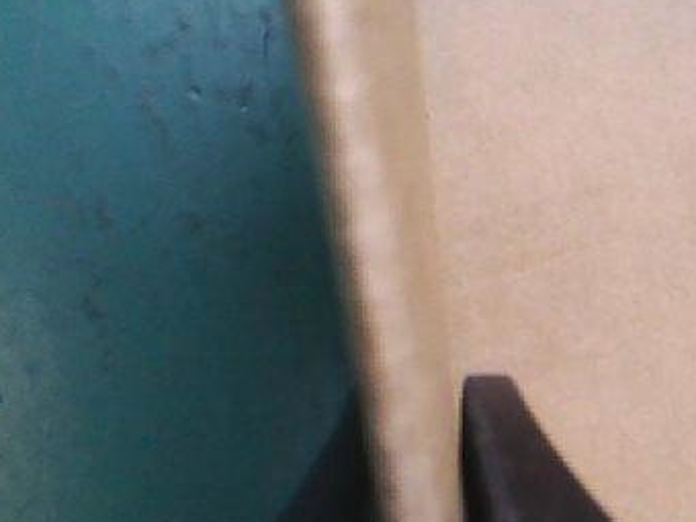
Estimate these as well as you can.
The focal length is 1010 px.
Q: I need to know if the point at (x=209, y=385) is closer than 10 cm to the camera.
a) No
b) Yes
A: a
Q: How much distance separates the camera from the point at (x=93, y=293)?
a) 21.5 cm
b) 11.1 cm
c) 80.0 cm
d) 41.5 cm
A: a
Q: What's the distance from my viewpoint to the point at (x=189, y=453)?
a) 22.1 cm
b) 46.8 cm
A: a
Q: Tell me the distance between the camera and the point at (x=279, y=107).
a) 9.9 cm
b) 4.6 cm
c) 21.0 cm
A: c
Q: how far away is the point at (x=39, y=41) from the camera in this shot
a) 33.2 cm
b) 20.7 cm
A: b
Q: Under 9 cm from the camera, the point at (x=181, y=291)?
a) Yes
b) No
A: b
